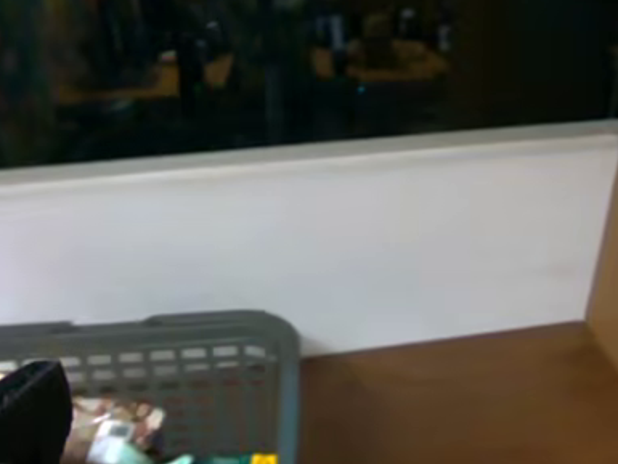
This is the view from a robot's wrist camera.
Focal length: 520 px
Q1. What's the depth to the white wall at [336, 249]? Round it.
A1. 84 centimeters

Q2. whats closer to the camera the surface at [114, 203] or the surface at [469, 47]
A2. The surface at [114, 203]

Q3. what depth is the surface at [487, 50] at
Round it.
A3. 133 centimeters

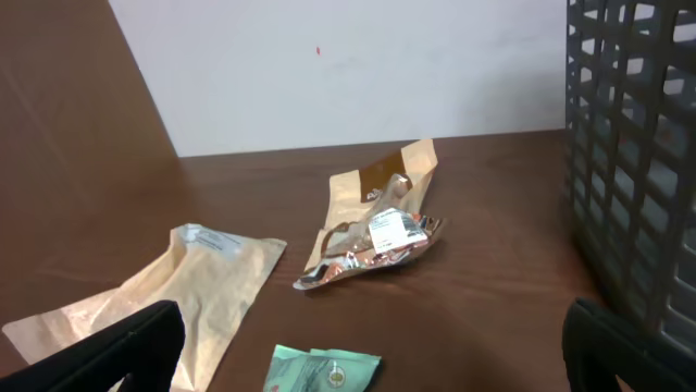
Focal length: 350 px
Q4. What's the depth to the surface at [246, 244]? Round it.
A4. 39 centimeters

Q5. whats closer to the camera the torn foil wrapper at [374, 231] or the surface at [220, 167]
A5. The torn foil wrapper at [374, 231]

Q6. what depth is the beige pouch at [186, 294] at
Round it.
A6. 33 centimeters

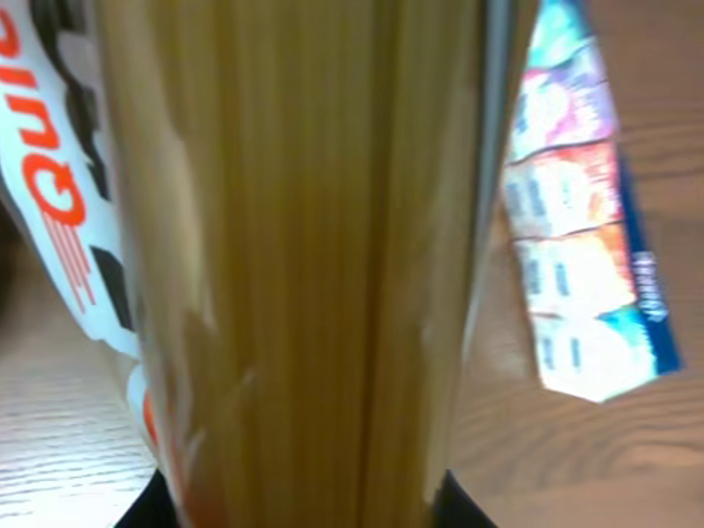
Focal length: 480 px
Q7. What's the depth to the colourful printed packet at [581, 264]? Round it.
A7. 31 centimeters

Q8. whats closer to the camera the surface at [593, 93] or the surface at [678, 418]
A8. The surface at [593, 93]

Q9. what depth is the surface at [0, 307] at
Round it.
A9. 27 centimeters

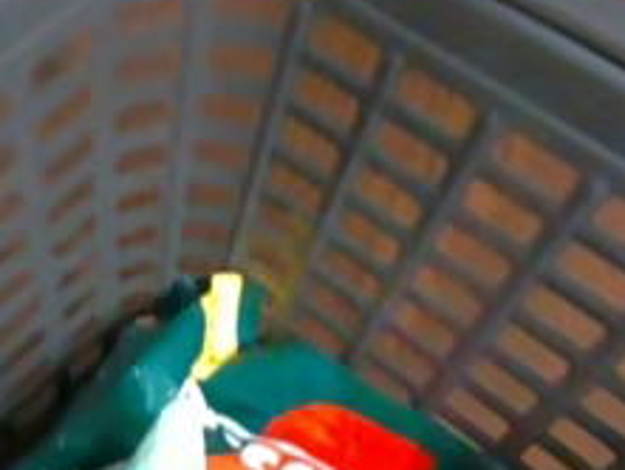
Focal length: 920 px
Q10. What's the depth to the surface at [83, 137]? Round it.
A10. 31 centimeters

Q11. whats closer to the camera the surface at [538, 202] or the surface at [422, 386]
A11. The surface at [538, 202]

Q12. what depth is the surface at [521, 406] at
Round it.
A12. 36 centimeters

